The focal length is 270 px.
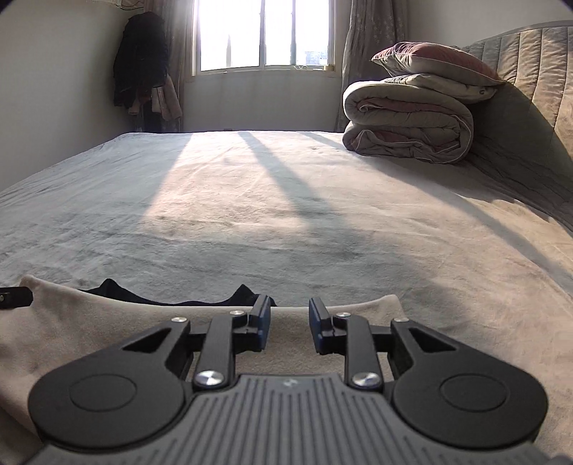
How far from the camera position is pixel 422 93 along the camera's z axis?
750 millimetres

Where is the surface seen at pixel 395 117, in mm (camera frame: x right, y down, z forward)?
(376, -418, 811)

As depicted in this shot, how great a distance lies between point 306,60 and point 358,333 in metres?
2.70

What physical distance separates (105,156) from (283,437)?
1.30m

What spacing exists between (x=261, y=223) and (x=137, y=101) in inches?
94.02

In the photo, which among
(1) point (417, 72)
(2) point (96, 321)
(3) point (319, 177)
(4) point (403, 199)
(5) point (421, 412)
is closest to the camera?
(5) point (421, 412)

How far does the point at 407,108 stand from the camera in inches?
31.15

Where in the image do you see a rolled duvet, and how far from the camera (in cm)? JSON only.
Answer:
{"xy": [408, 118], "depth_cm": 80.3}

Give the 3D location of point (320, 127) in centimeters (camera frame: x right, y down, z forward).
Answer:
(30.2, -101.2, 230.1)

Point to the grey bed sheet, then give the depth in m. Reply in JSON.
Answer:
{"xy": [287, 215], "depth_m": 0.414}

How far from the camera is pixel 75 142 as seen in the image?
5.094ft

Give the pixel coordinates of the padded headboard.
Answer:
(537, 89)

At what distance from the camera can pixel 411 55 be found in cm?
69.5

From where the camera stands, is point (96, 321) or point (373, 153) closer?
point (96, 321)

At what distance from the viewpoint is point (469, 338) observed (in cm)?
19.1

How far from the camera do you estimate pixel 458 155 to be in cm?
77.6

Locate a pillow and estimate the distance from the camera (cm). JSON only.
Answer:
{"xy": [437, 61], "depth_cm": 66.2}

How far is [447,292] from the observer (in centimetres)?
24.9

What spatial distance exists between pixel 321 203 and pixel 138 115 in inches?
99.04

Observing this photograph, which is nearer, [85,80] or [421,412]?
[421,412]

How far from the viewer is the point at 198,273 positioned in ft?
0.93
